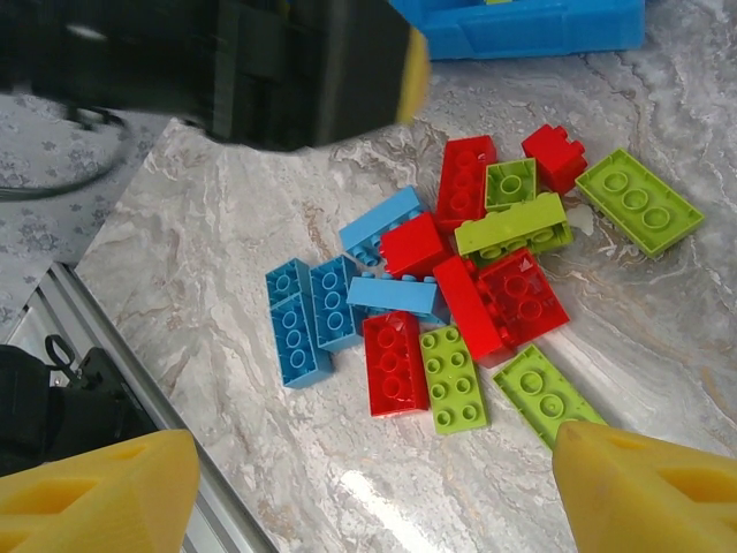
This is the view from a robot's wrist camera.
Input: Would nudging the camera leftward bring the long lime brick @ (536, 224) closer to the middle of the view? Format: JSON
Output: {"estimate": "no"}
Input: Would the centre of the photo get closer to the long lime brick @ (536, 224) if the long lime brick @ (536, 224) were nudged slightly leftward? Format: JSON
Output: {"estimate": "yes"}
